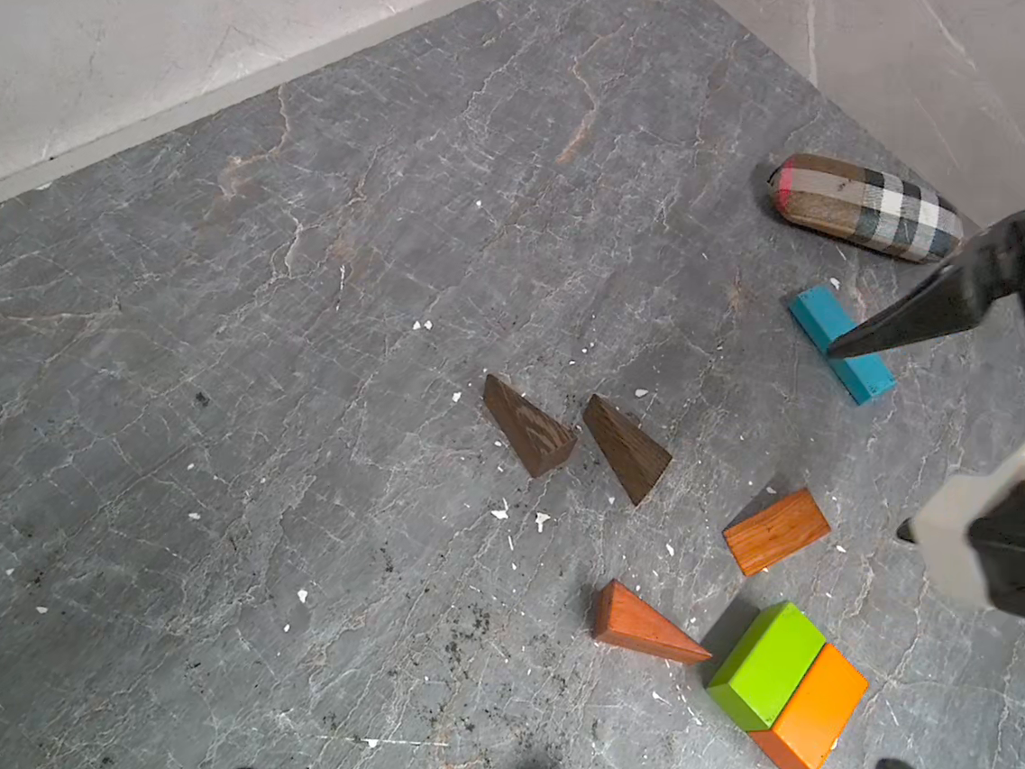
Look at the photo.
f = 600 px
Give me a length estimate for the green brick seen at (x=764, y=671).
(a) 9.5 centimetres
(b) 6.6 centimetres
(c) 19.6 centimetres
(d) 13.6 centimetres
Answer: (b) 6.6 centimetres
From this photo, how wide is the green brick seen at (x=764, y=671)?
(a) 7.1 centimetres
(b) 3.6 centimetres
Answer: (b) 3.6 centimetres
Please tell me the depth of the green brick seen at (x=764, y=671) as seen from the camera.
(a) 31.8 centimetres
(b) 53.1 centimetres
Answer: (a) 31.8 centimetres
